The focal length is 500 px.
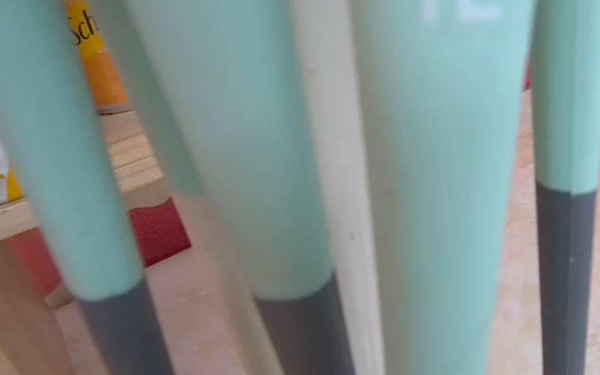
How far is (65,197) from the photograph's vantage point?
73 mm

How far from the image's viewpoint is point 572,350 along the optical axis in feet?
0.267

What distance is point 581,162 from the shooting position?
0.215 feet

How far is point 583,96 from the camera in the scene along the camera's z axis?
6.1 centimetres
